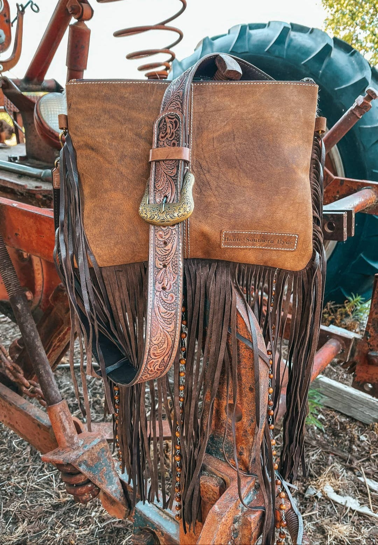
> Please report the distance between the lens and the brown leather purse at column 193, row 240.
about 637 millimeters
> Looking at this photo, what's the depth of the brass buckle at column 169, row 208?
about 595 millimeters
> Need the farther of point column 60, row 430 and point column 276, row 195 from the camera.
point column 60, row 430
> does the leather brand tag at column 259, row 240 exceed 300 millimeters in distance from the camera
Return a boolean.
true
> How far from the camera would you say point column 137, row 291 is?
about 672 millimeters
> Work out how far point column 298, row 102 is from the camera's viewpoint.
about 612 millimeters
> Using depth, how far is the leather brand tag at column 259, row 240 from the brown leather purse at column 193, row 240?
about 77 millimeters
